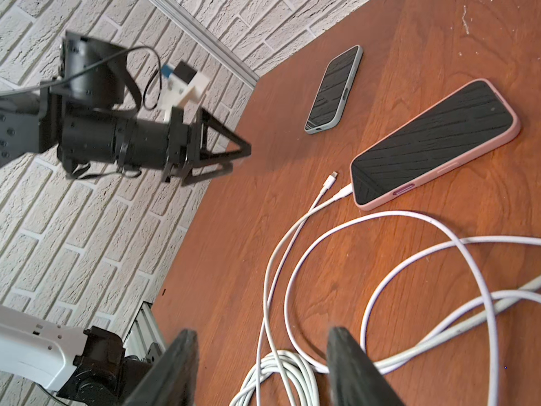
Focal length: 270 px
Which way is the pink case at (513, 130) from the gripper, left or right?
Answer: Right
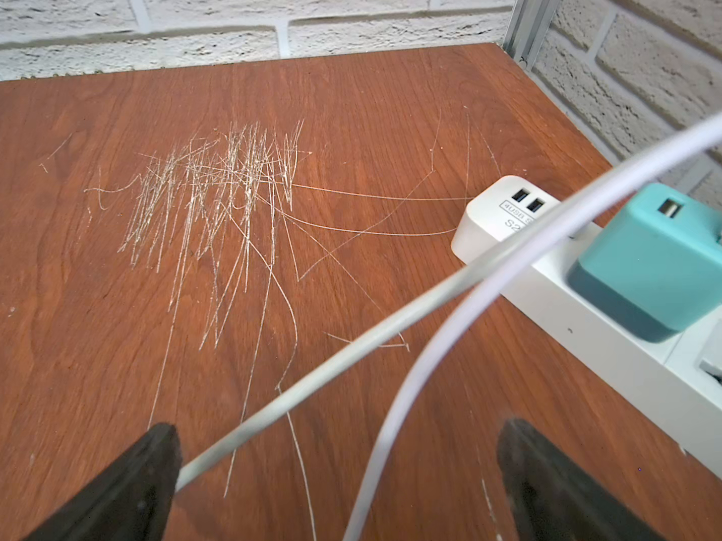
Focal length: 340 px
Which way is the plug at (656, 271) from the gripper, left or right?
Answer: Right
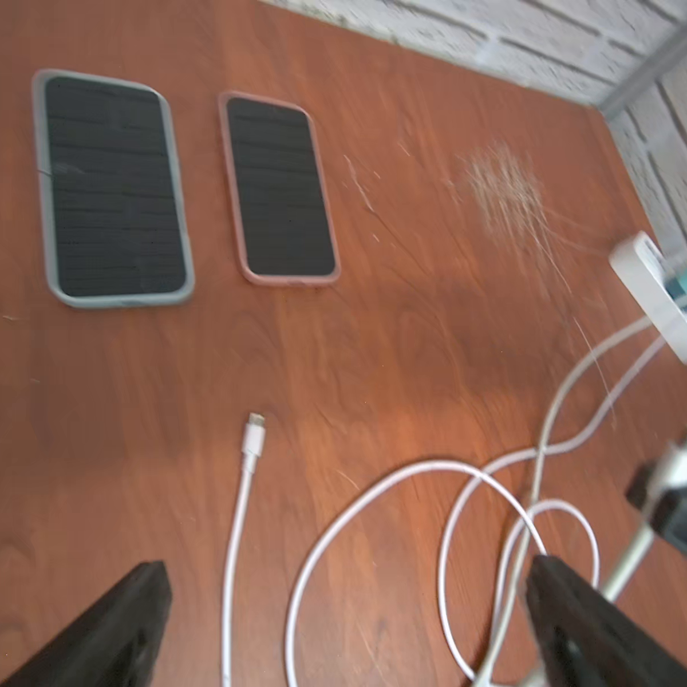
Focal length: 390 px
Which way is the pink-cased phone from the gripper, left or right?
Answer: Left
